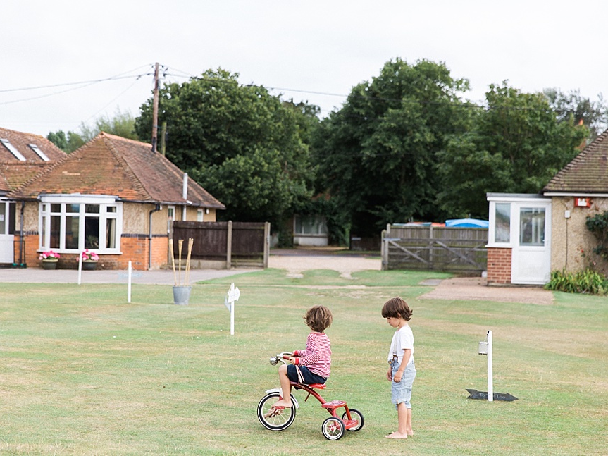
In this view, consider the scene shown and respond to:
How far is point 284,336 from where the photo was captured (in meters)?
13.8

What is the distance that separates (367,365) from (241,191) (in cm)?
3899

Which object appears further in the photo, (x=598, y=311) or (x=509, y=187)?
(x=509, y=187)

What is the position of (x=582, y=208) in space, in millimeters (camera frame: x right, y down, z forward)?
(8237, -584, 24981)

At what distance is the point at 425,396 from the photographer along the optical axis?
9.15 m

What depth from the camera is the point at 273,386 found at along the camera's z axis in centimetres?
951

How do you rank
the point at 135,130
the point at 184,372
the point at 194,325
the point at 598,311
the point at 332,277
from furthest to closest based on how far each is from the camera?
the point at 135,130
the point at 332,277
the point at 598,311
the point at 194,325
the point at 184,372

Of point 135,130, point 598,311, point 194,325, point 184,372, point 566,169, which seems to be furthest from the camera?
point 135,130

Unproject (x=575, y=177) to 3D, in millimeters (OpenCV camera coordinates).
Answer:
(8135, -1517, 25247)

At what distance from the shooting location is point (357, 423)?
731cm

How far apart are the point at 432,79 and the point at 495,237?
32.6m

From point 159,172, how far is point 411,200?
23.4 meters

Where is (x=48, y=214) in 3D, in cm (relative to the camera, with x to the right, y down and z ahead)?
(-970, -51, 3204)

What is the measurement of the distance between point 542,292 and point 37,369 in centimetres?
1710

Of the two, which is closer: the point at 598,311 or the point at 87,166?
the point at 598,311

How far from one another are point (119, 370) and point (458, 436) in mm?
4620

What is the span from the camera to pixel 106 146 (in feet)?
115

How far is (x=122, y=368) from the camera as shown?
10.3 meters

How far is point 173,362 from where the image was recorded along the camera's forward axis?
10.9m

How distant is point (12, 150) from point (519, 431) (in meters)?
35.6

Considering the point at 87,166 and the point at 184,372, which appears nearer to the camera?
the point at 184,372

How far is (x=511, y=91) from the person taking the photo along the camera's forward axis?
43.7 metres

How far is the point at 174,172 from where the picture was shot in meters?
39.7
